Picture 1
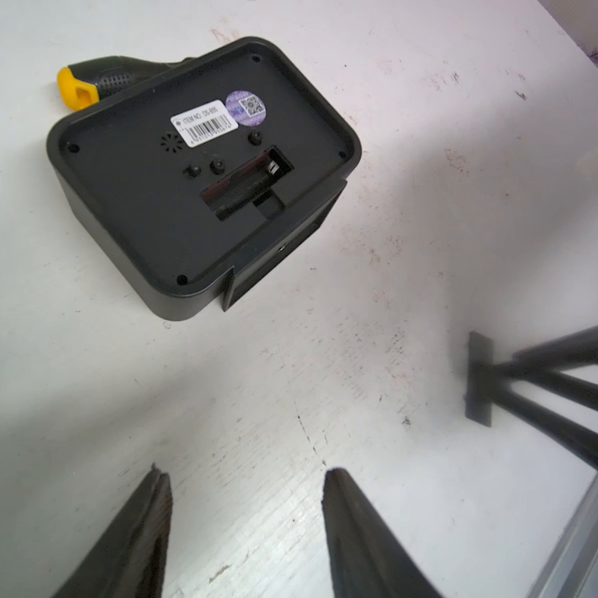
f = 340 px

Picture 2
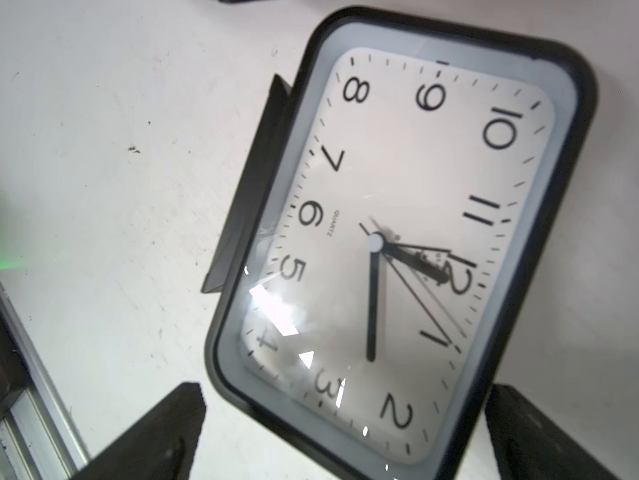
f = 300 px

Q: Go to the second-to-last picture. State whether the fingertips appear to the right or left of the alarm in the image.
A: Right.
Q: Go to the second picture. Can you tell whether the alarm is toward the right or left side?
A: Right.
